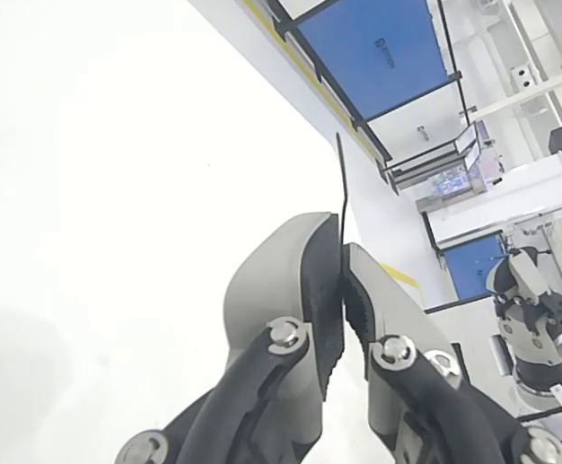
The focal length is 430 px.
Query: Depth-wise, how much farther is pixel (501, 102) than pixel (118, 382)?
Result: Approximately 404 centimetres
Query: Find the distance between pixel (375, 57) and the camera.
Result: Approximately 279 centimetres
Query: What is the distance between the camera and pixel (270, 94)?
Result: Approximately 61 centimetres
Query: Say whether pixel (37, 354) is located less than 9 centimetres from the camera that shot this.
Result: Nope
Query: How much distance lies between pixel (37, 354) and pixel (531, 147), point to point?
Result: Approximately 564 centimetres
